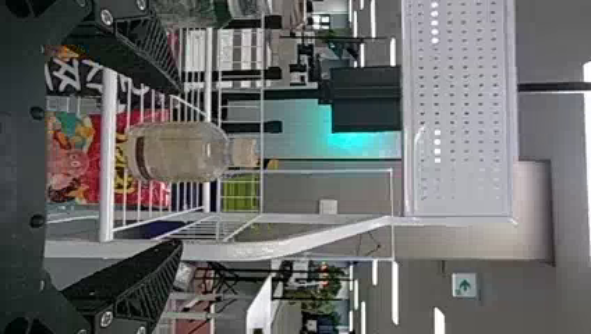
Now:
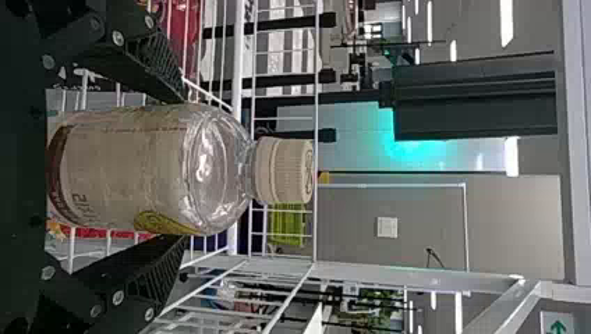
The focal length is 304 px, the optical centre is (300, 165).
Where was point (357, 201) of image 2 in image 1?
[302, 185]
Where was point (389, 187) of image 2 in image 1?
[330, 172]
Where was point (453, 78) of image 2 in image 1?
[379, 82]
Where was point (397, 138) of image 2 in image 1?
[334, 130]
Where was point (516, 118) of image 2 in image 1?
hidden
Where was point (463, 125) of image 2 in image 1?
[385, 121]
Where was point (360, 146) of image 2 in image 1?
[304, 136]
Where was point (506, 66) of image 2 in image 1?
hidden
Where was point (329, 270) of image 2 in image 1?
[271, 217]
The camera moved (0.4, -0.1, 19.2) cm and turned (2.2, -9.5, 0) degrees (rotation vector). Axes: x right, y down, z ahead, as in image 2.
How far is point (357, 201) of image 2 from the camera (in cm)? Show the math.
Same point in image 1: (302, 185)
Lens distortion: small
Without the rotation = (302, 185) rotated by (-2.2, 9.5, 0) degrees = (353, 197)
Disparity in x = 353 - 357 = -4 px, too small to triangulate
Depth ≈ 195.8 cm
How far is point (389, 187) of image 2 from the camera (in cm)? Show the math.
Same point in image 1: (330, 172)
Lens distortion: small
Without the rotation = (330, 172) rotated by (-2.2, 9.5, 0) degrees = (382, 184)
Disparity in x = 382 - 389 = -7 px, too small to triangulate
Depth ≈ 191.1 cm
